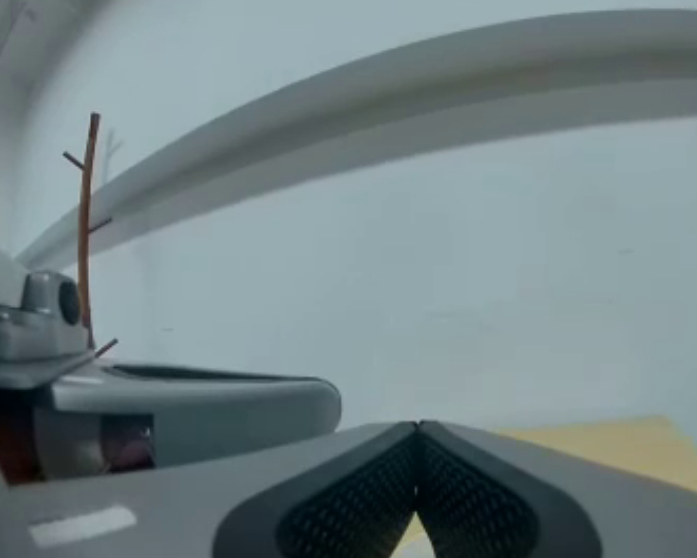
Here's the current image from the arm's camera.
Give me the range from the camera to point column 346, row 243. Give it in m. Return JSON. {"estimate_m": 0.704}
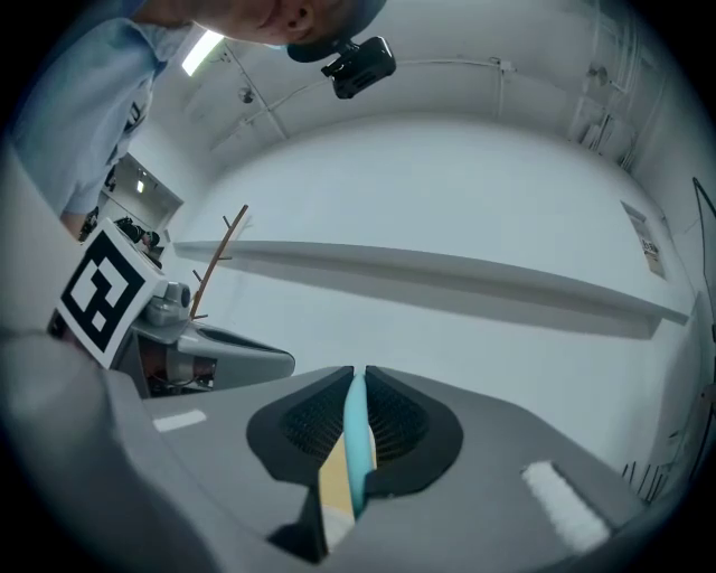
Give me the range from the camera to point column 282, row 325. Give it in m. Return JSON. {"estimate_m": 0.779}
